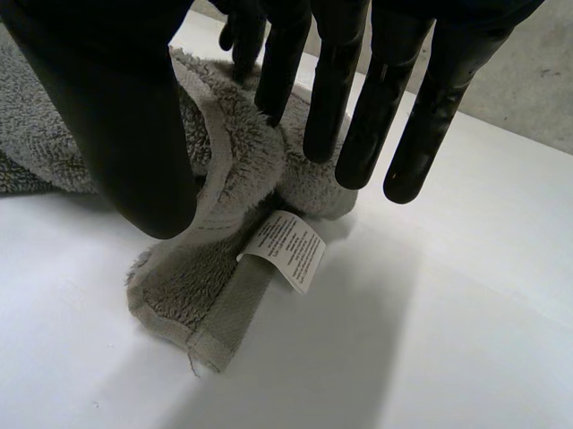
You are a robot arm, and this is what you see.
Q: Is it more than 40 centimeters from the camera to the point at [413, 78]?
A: yes
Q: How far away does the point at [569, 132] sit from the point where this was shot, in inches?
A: ~23.8 inches
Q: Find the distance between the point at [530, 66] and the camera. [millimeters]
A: ~594 millimeters
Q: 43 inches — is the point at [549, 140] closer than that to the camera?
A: yes
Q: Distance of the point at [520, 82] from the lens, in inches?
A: ~24.0 inches
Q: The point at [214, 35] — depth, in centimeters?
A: ~69.5 centimeters
